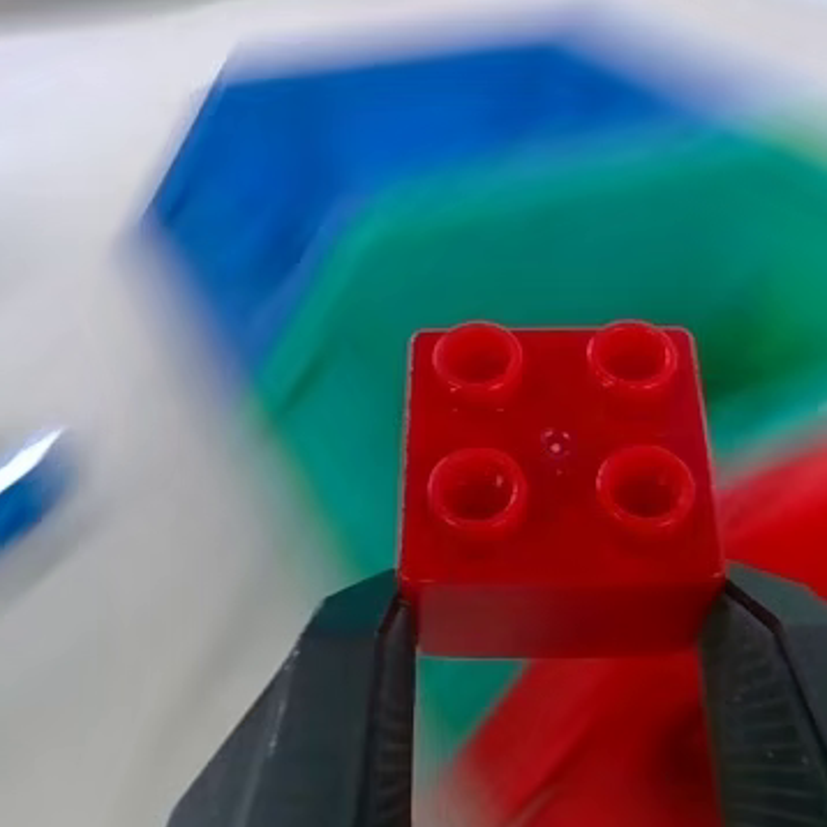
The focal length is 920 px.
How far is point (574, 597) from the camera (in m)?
0.090
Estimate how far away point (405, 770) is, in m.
0.076
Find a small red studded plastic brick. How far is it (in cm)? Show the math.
Location: (562, 488)
Opposite edges: (561, 329), (561, 657)
Apparent size = 657 − 329 = 328 px
True size ≈ 3.6 cm
Distance = focal length × true size ÷ apparent size = 920 × 3.6 ÷ 328 = 10.1 cm
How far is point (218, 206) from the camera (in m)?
0.300
